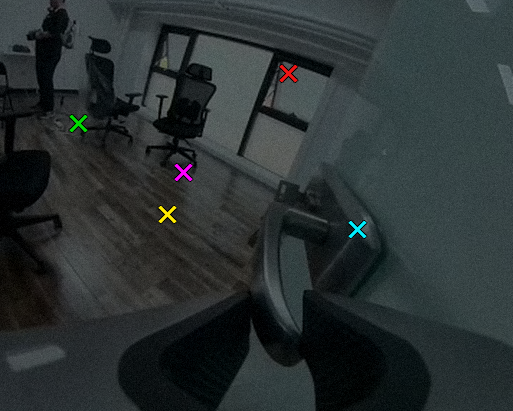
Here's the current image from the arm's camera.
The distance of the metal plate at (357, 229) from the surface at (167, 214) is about six feet.
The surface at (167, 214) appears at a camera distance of five feet.
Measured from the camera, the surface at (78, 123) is seven feet away.
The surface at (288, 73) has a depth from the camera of eight feet.
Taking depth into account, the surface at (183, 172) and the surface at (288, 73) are six feet apart.
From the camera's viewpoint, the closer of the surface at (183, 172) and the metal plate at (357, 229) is the metal plate at (357, 229).
